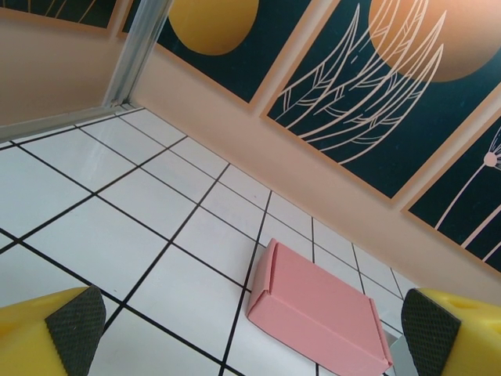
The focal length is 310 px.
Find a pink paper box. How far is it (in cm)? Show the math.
Position in the image: (317, 313)
Endpoints: (255, 276), (392, 361)
Size in the image = √((392 − 255)² + (361 − 276)²) = 161 px
Physical size ≈ 16.5 cm
Distance = focal length × physical size ÷ size in the image = 310 × 16.5 ÷ 161 = 31.8 cm
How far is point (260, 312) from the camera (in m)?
0.31
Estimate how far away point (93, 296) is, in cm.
8.8
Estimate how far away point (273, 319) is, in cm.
31.0
